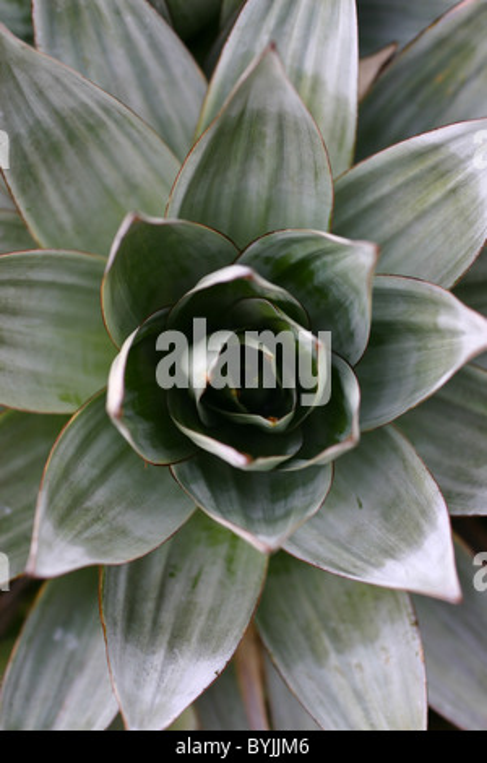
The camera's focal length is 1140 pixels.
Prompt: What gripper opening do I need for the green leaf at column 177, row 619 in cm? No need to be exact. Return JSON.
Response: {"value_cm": 7}

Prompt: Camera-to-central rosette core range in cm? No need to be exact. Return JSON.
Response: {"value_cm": 54}

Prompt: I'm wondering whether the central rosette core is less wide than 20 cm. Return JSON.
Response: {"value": true}

